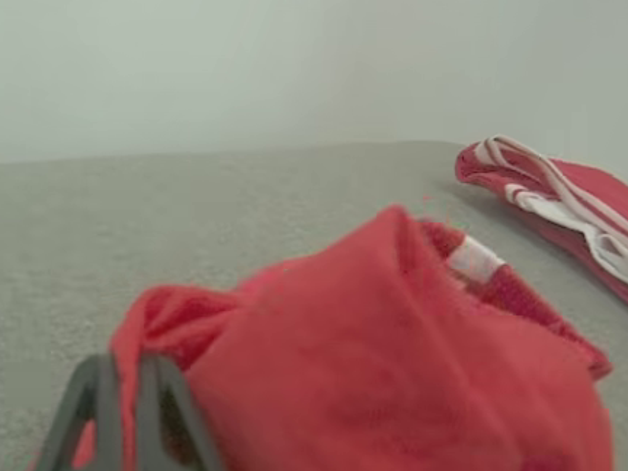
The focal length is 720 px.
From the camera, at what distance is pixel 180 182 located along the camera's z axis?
0.407 meters

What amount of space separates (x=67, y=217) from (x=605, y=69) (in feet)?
2.829

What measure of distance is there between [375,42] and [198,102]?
196mm

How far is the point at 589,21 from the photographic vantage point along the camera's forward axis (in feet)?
3.099

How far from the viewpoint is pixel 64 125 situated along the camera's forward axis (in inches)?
21.05

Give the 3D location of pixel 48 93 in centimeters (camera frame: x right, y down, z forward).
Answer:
(-19.2, -10.8, 50.9)

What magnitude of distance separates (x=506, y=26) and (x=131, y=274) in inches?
25.66

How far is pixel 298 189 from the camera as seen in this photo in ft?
1.498

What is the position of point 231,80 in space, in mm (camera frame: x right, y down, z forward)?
(-70, -132, 629)

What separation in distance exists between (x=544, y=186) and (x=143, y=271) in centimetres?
28.2

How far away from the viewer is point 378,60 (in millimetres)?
743

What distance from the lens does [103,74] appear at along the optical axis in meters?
0.535

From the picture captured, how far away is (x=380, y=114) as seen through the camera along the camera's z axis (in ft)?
2.599

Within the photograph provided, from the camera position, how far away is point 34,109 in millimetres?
506

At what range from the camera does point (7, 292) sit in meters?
0.254

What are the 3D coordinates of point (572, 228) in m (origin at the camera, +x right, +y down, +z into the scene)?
(0.145, -0.002, 0.475)
